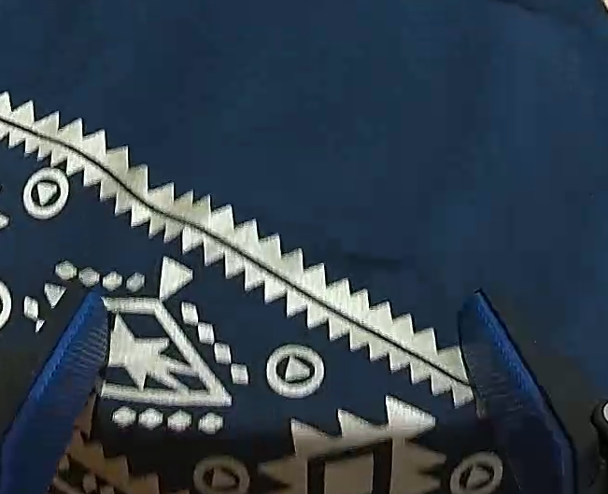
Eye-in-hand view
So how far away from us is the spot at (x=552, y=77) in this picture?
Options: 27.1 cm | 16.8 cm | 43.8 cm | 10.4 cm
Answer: 16.8 cm
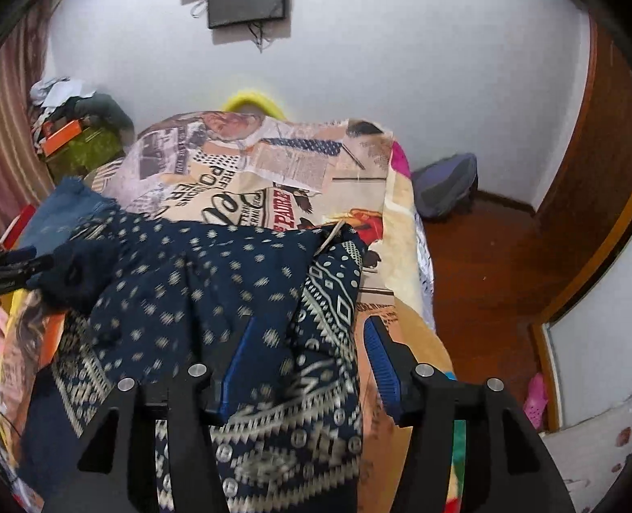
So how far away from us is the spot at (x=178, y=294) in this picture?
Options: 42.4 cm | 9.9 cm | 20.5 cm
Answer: 20.5 cm
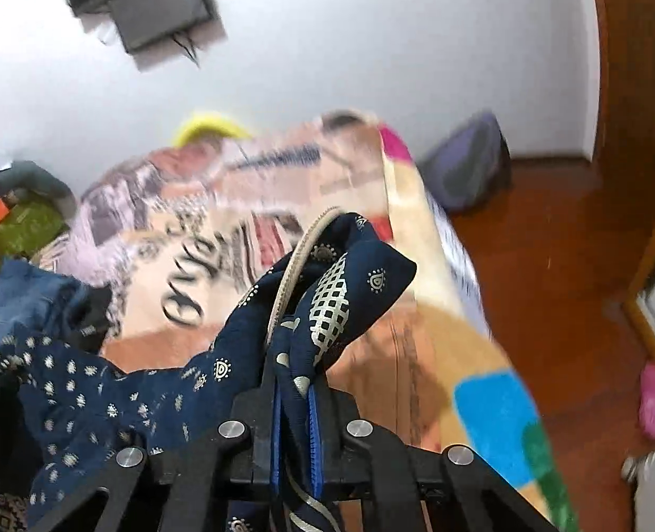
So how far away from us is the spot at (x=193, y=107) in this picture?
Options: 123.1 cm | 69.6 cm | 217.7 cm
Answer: 123.1 cm
